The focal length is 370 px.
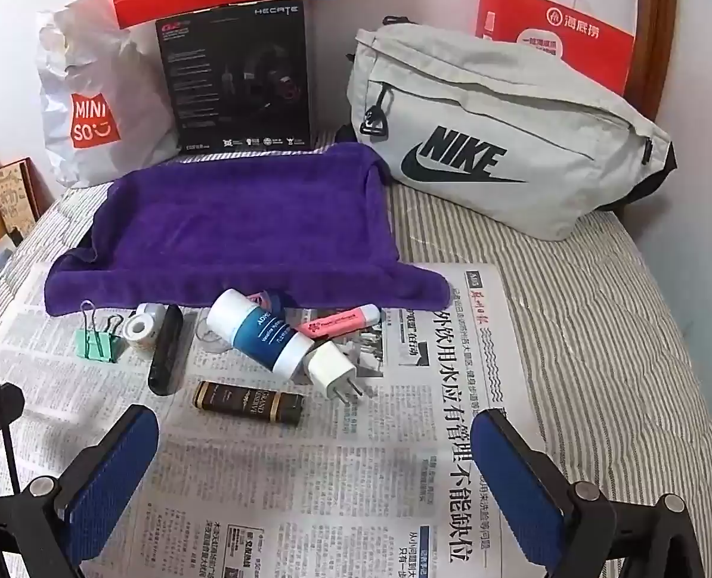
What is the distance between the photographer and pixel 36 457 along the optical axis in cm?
18.6

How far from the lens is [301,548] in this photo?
0.592ft

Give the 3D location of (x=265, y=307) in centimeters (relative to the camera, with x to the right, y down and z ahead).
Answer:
(-7.2, 1.5, 28.7)

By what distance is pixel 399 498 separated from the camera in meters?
0.205

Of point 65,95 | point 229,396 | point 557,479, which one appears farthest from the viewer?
point 65,95

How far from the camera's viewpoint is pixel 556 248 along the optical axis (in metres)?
0.392

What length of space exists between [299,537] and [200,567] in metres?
0.068

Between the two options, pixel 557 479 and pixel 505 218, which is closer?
pixel 557 479

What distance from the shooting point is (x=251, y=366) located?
0.272 m

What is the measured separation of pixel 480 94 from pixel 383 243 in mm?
213

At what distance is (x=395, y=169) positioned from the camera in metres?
0.430

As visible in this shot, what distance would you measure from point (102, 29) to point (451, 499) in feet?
2.061

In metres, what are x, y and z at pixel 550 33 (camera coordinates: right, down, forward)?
(0.272, -0.341, 0.352)

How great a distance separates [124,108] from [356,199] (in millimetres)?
347

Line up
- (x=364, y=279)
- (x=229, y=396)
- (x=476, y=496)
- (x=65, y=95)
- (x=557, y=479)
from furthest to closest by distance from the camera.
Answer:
(x=65, y=95), (x=364, y=279), (x=229, y=396), (x=476, y=496), (x=557, y=479)

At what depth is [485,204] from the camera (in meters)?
0.400

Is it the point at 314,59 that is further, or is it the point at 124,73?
the point at 314,59

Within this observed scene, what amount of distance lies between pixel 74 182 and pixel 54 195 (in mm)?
337

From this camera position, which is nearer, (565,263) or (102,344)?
(102,344)

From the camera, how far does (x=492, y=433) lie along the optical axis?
0.093 meters

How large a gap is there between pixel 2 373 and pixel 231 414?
269mm

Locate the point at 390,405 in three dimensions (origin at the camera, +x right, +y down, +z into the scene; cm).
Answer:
(2.6, 8.3, 25.3)

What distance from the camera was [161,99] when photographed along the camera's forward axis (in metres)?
0.441
